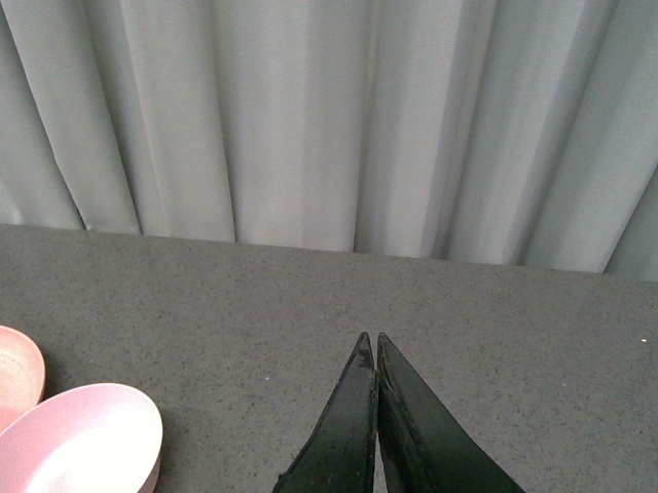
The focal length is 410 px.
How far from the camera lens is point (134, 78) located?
47.8 centimetres

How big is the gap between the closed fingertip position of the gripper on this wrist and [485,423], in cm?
32.6

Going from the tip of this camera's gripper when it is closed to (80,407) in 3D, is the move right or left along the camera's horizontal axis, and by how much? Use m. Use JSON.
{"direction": "left", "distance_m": 0.208}

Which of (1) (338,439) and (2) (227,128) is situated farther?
(2) (227,128)

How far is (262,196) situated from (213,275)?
12.4 cm

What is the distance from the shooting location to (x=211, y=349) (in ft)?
1.406

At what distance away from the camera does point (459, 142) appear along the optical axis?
52.8cm

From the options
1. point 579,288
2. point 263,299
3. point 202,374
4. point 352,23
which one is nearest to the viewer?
point 202,374

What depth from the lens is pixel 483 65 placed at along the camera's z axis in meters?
0.487

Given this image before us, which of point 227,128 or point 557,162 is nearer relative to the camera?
point 227,128

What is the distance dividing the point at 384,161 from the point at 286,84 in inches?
6.32

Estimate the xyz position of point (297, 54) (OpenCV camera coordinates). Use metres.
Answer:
(-0.034, -0.212, 0.439)

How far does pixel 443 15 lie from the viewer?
41.9 cm

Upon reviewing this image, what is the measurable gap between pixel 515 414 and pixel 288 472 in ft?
1.248

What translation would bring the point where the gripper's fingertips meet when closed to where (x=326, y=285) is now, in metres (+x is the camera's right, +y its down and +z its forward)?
(-0.012, 0.020, 0.423)

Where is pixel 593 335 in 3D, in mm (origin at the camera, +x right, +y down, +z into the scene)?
(303, 96, 466)

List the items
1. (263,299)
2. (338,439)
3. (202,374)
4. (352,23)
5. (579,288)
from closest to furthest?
(338,439) < (202,374) < (352,23) < (263,299) < (579,288)

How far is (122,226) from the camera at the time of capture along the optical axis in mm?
596

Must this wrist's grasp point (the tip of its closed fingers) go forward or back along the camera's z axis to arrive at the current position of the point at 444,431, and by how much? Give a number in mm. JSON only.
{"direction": "back", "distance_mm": 32}

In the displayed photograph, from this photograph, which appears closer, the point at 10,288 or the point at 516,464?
the point at 516,464

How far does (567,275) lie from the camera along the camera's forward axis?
22.07 inches

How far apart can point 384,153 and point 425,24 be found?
0.157 metres

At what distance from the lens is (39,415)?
31.2 centimetres

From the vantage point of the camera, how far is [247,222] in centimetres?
58.6

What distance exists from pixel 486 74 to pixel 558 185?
0.195 meters

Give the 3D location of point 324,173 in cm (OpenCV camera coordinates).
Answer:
(-0.7, -10.0, 52.1)

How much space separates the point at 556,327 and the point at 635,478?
173 mm
